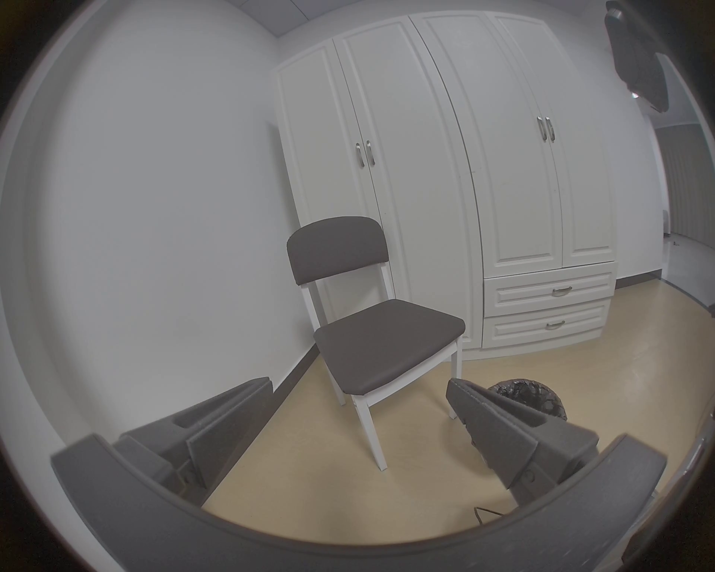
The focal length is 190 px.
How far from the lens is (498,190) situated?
0.607 metres

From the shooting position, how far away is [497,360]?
81.6 centimetres

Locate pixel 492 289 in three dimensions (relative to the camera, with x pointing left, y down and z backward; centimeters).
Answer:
(-58.7, 1.3, -73.3)

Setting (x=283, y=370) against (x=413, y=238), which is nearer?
(x=413, y=238)

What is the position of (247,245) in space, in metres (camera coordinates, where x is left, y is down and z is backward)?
(0.524, -0.200, -0.840)

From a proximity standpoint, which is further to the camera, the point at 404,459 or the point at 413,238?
the point at 413,238

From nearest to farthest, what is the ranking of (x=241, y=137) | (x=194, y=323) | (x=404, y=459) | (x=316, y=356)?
1. (x=404, y=459)
2. (x=194, y=323)
3. (x=241, y=137)
4. (x=316, y=356)

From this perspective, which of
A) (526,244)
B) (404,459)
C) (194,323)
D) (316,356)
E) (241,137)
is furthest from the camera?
(316,356)

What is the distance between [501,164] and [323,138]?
2.488 feet

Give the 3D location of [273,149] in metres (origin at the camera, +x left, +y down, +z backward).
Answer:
(0.541, -0.885, -1.027)

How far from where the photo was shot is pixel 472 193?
645 mm

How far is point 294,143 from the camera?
77.8 centimetres

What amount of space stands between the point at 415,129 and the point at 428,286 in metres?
0.666

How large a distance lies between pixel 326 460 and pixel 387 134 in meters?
1.292

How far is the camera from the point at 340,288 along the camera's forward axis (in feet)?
3.145

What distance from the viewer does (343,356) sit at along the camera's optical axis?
481 mm

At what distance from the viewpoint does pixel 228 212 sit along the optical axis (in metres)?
0.743

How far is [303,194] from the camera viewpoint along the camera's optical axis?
33.63 inches

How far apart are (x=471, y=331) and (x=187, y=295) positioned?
1.199m

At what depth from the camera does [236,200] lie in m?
0.783

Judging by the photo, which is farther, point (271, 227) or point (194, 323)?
point (271, 227)

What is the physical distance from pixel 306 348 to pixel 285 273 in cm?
48.5

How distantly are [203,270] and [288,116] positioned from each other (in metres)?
0.833
